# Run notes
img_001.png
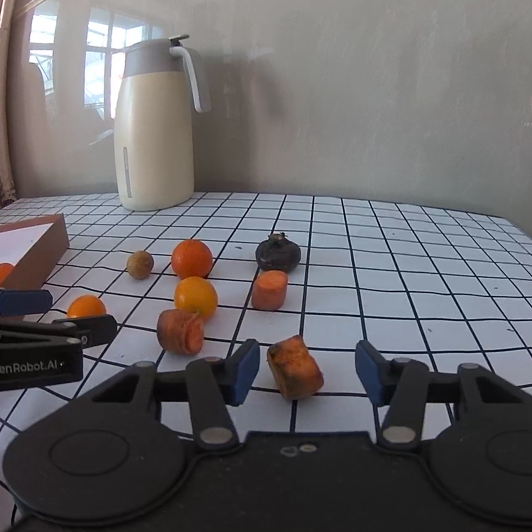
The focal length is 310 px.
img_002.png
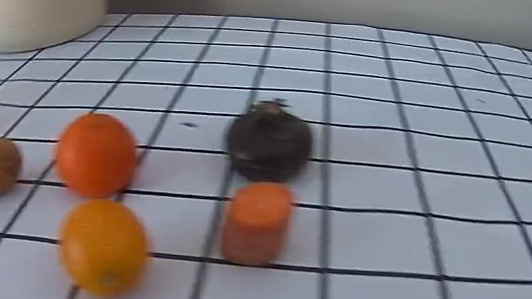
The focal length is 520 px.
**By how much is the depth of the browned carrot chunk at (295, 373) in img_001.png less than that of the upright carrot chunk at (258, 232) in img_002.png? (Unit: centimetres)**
3.0cm.

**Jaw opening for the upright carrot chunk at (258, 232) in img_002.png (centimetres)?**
2.5cm.

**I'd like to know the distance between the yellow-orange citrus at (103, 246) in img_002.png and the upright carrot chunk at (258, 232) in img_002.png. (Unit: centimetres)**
5.7cm.

